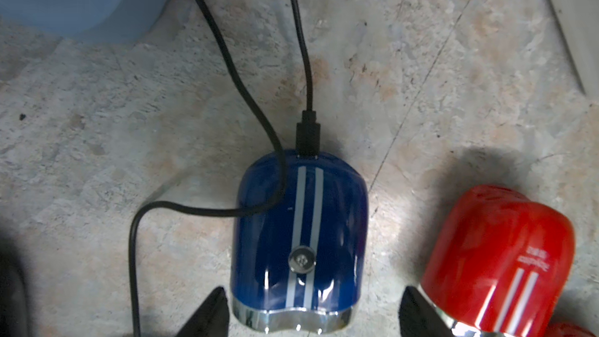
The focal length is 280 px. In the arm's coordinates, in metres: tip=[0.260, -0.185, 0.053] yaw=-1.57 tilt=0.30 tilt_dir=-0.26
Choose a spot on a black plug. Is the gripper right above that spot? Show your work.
Black plug: at (309, 126)
Going straight down, the gripper lands at: (311, 267)
Offset right in the image: about 0.001 m
Offset up in the image: about 0.049 m
Image right, in the arm's axes = (cos(yaw), sin(yaw)) = (cos(-1.57), sin(-1.57)) = (0.001, -1.000)
Image up, in the arm's axes = (-sin(yaw), cos(yaw)) = (1.000, 0.001)
Move = offset right * image right + offset up * image up = 0.001 * (0.001, -1.000) + 0.049 * (1.000, 0.001) = (0.049, -0.001) m
Target = tip + move = (0.260, -0.185) + (0.049, -0.001) = (0.309, -0.186) m
Length of the move = sqrt(0.049^2 + (-0.001)^2) = 0.049 m
Lined up (within 0.02 m)? 0.049 >= 0.02, so no
